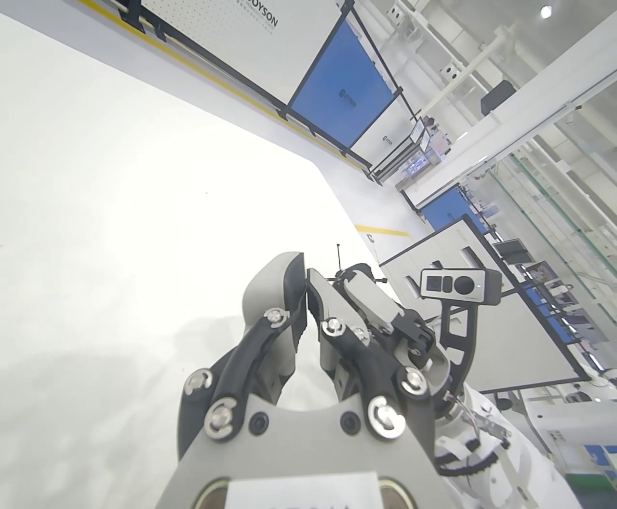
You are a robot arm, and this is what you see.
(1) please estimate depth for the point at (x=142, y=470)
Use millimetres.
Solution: 146 mm
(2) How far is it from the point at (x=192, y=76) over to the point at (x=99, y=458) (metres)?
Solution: 2.038 m
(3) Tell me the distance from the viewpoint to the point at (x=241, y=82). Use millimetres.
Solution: 1769 mm
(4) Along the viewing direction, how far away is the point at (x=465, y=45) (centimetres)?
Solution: 344.1 cm
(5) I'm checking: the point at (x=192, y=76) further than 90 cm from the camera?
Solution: yep
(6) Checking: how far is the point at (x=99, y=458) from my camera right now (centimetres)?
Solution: 13.7 cm
